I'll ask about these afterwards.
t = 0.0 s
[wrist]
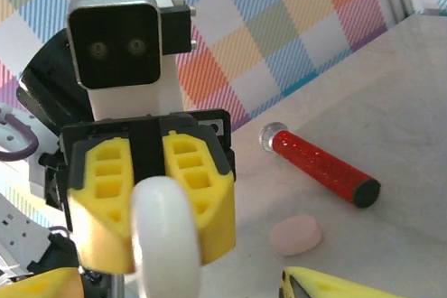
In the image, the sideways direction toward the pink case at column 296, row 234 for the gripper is right.
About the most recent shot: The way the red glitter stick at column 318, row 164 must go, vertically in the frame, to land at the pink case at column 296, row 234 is down.
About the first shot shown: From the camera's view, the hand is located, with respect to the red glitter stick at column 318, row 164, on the left.
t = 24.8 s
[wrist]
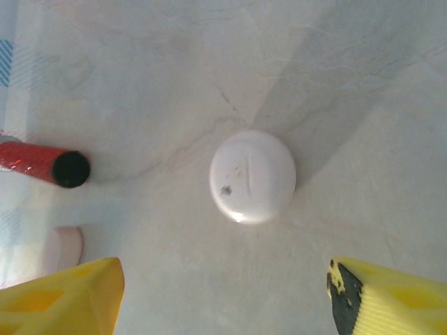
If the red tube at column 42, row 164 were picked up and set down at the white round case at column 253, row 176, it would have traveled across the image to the right.
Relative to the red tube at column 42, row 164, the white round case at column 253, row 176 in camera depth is closer.
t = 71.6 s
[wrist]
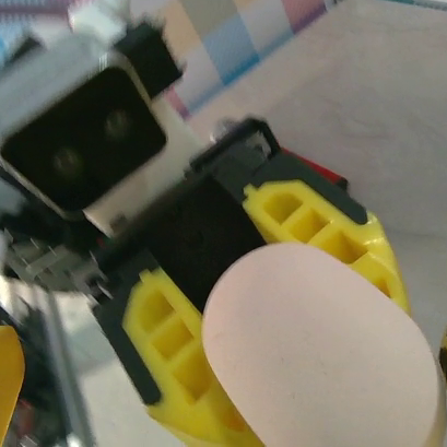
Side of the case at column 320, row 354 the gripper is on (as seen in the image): left
